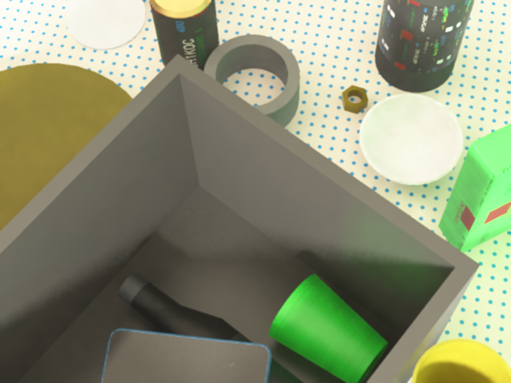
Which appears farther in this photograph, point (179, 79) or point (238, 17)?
point (238, 17)

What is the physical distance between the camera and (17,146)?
986 mm

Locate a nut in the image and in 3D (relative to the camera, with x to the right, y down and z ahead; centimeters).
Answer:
[354, 92], at (10.7, -10.7, 100.2)

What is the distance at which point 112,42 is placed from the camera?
1040 millimetres

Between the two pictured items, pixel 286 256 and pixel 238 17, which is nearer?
pixel 286 256

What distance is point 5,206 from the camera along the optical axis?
957mm

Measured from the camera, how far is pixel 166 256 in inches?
36.63

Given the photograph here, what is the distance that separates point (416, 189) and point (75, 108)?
1.227 ft

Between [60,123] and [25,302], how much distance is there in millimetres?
269

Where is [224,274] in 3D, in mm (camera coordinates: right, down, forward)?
(-31, 83, 921)

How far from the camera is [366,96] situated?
99.2 cm

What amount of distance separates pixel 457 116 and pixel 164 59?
12.62 inches

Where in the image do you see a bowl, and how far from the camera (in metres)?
(411, 139), 0.979 metres

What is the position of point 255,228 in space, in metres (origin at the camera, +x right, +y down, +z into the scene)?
(0.000, 0.038, 0.941)

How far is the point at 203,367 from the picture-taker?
0.81 m

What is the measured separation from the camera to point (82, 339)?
0.90 metres

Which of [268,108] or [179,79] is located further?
[268,108]

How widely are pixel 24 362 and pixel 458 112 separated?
51.6cm

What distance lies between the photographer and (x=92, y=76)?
3.306 feet
